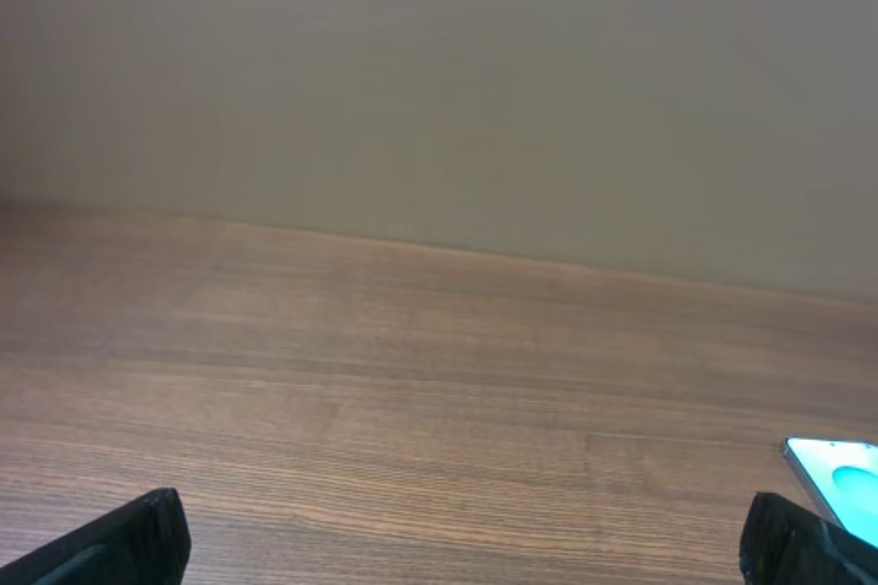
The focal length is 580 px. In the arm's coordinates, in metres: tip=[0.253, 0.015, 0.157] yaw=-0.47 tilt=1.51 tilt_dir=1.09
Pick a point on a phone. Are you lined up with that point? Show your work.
Phone: pixel (857, 484)
Going straight down, the gripper lands: below the image
Gap right in the image ~ 0.263 m
Gap up in the image ~ 0.194 m
Image right, in the arm's axes = (cos(yaw), sin(yaw)) = (cos(-0.47), sin(-0.47)) = (0.892, -0.453)
Image up, in the arm's axes = (-sin(yaw), cos(yaw)) = (0.453, 0.892)
Move = gap right * image right + gap up * image up = 0.263 * (0.892, -0.453) + 0.194 * (0.453, 0.892) = (0.322, 0.054) m
New position = tip + move = (0.253, 0.015) + (0.322, 0.054) = (0.575, 0.069) m
Distance to move = sqrt(0.322**2 + 0.054**2) = 0.326 m
Lined up (within 0.02 m)? 0.326 >= 0.02, so no
